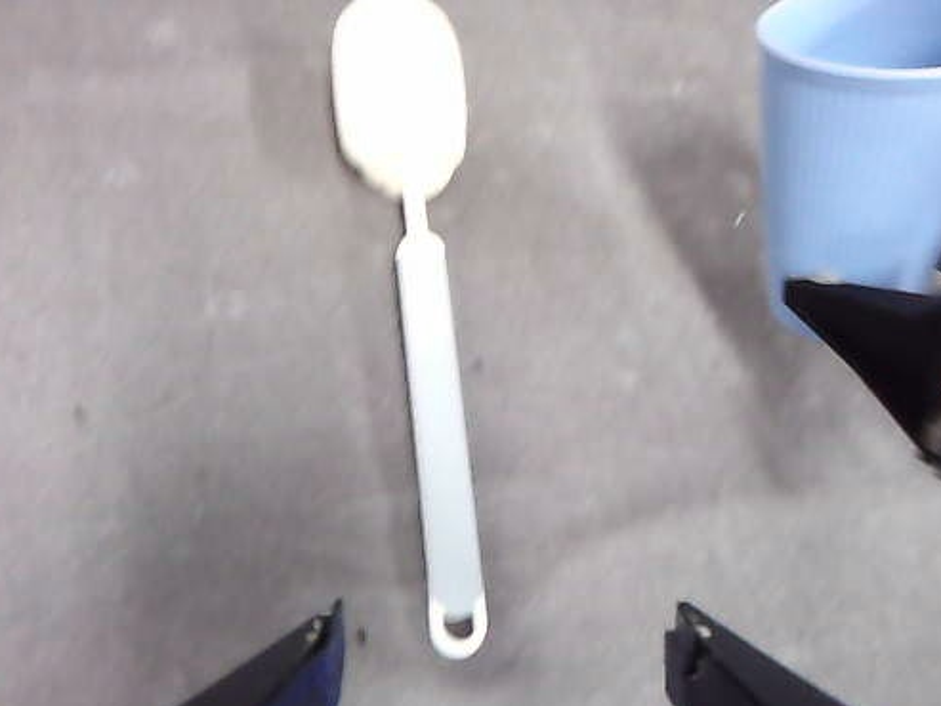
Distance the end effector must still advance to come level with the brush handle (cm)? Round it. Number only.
19

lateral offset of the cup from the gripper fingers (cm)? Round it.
11 right

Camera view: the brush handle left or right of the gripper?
left

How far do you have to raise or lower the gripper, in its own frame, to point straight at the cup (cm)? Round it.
8 up

